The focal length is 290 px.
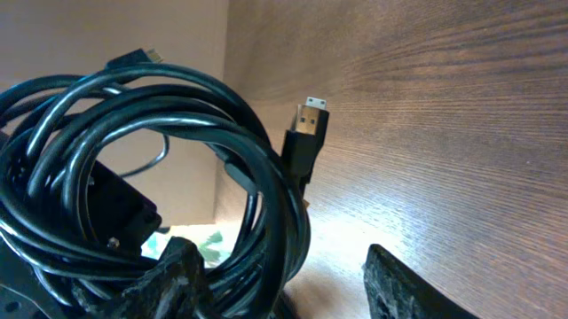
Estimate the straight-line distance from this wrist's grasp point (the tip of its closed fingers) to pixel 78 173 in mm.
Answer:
99

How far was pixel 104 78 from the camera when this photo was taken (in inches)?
4.90

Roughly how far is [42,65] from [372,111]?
903 mm

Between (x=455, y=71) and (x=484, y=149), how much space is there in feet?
0.205

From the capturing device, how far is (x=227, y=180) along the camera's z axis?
0.840 metres

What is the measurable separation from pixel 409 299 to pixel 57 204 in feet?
0.485

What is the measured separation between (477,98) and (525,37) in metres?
0.042

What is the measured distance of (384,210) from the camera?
27.2 cm

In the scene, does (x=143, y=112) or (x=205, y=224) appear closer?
(x=143, y=112)

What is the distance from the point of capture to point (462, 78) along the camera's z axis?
0.207 meters

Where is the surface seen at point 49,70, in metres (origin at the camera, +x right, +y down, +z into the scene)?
(-0.634, -0.240, 0.778)

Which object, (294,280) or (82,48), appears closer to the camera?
(294,280)

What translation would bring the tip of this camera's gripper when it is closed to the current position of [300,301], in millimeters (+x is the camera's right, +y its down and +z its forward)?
(27, 172, 320)

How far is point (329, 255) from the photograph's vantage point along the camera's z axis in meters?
0.353

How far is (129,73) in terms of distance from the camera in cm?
12.6

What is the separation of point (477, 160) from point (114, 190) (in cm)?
25.3

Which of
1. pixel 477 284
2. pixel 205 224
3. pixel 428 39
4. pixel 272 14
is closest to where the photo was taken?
pixel 477 284

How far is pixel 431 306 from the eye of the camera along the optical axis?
58 mm

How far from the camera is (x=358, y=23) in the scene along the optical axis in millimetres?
321

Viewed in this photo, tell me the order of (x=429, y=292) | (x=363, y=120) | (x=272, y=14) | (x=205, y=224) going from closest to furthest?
(x=429, y=292) < (x=363, y=120) < (x=272, y=14) < (x=205, y=224)

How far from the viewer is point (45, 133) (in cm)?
12.8

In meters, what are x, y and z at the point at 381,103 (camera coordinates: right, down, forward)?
(0.098, -0.054, 0.283)

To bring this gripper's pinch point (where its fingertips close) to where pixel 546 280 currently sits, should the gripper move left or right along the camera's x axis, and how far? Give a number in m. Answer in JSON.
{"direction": "right", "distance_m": 0.147}

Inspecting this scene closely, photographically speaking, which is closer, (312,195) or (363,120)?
(363,120)

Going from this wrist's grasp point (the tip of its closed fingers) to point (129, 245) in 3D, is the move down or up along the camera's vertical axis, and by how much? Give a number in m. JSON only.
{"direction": "down", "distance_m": 0.024}

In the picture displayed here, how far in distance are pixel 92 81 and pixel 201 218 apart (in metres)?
0.927

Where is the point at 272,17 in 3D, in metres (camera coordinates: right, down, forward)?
(-0.019, -0.280, 0.568)
